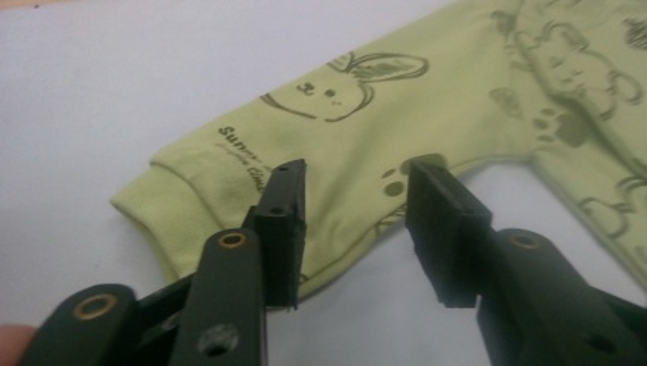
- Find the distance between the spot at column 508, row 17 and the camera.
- Estimated at 0.212m.
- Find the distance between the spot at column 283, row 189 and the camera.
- Estimated at 0.088m.
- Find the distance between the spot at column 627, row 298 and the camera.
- Estimated at 0.120m.
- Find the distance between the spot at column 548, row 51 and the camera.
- Estimated at 0.196m.
